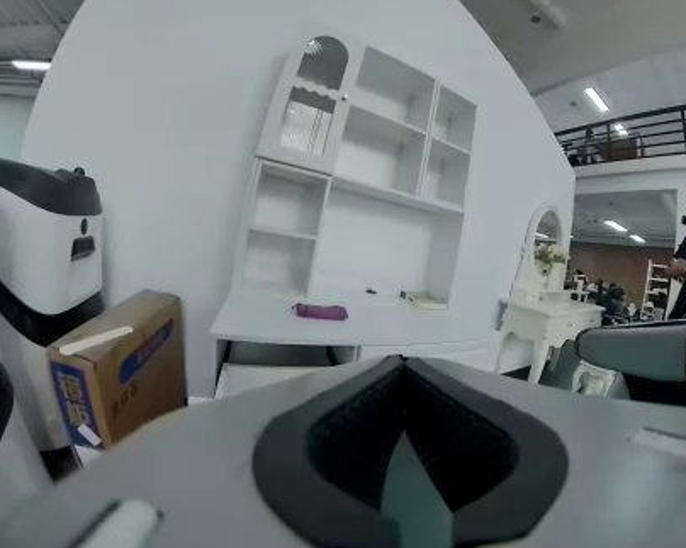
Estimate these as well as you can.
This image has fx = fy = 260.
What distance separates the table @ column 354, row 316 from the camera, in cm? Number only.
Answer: 91.2
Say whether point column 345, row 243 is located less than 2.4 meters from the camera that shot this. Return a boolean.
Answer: True
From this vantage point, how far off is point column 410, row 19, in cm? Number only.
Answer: 104.5
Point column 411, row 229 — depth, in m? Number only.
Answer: 1.340
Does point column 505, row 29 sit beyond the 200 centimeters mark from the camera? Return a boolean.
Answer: True
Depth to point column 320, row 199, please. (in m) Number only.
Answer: 1.019
